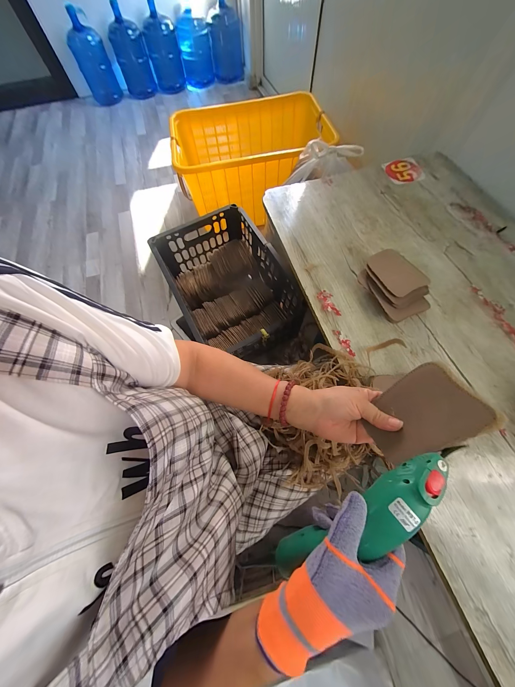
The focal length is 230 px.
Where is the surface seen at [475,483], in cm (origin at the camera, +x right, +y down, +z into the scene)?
(36.2, 23.2, 37.8)

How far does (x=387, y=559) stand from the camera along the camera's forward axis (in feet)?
0.685

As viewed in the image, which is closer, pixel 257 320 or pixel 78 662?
pixel 78 662

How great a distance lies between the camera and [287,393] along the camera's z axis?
31.0cm

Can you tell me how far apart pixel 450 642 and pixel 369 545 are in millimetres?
935

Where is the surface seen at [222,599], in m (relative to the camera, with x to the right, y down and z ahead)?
(-0.035, 0.261, 0.232)

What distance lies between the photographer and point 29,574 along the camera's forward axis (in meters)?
0.128

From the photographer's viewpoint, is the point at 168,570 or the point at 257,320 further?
the point at 257,320

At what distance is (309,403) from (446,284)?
0.490 meters

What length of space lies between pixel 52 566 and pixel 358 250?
0.692 m

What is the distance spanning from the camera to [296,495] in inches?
15.77

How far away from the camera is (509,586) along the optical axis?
1.065 feet

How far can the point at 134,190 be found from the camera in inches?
67.96

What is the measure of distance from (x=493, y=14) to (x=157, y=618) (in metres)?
1.686

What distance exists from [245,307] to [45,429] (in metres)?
0.725

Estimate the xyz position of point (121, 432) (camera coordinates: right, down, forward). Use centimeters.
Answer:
(-11.7, 7.6, 19.5)

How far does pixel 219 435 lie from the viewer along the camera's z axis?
369 mm

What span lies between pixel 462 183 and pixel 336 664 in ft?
4.246

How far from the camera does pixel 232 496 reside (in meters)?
0.267

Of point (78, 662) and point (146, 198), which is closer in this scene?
point (78, 662)

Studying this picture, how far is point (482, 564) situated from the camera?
1.095ft

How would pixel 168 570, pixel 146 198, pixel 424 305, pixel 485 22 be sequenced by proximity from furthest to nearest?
pixel 146 198, pixel 485 22, pixel 424 305, pixel 168 570

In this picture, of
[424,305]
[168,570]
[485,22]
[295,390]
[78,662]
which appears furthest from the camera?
[485,22]
